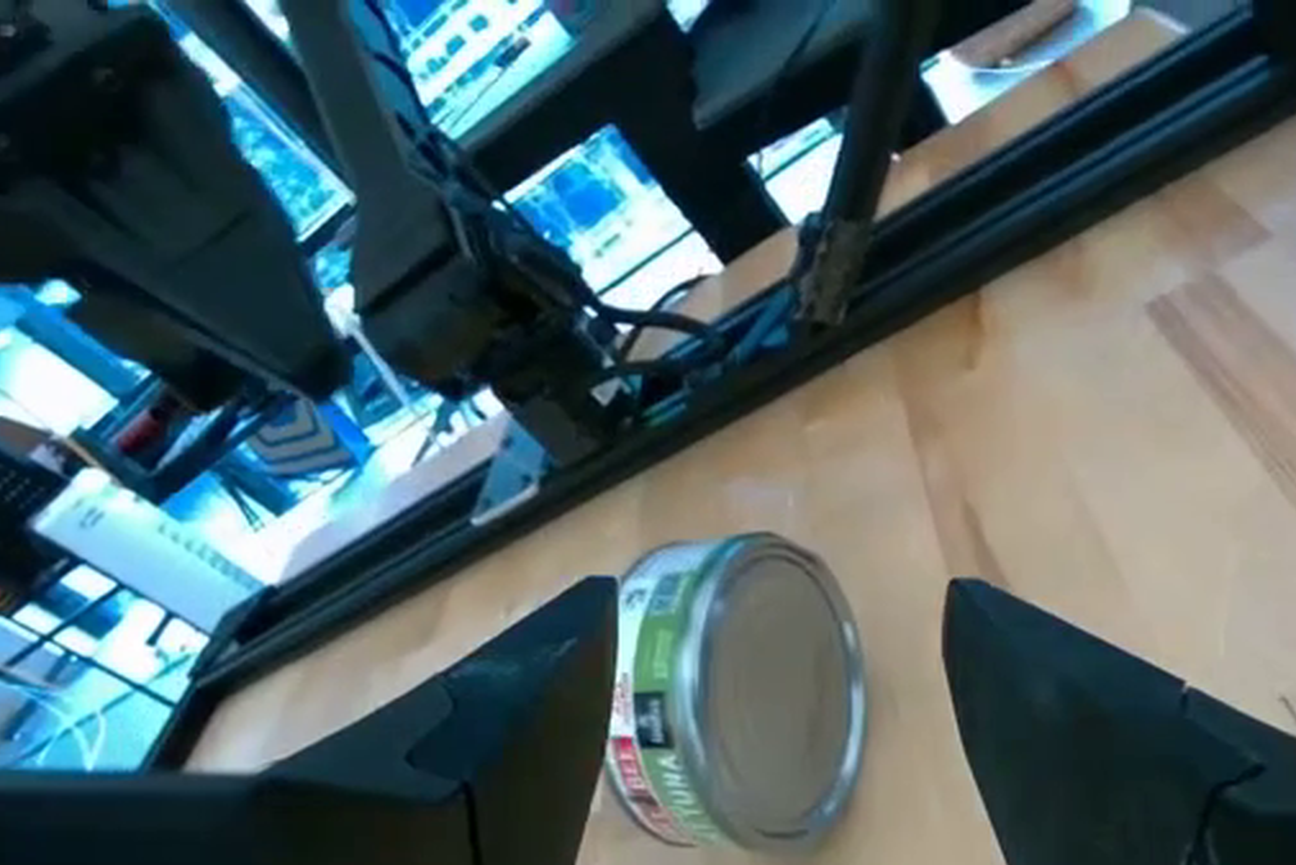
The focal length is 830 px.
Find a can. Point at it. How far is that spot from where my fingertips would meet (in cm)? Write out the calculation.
Where the fingertips would meet: pixel (787, 614), depth: about 11.0 cm
Can: pixel (742, 691), depth: about 20.8 cm
Forward = object depth - fingertip depth = 20.8 - 11.0 = 9.8 cm
Right of the fingertips: about -0.2 cm
Down from the fingertips: about 3.7 cm
Straight-line distance = sqrt(forward^2 + right^2 + down^2) = sqrt(9.8^2 + (-0.2)^2 + 3.7^2) = 10.5 cm
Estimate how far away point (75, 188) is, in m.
0.18
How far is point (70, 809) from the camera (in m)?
0.03
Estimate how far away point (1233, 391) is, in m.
0.25
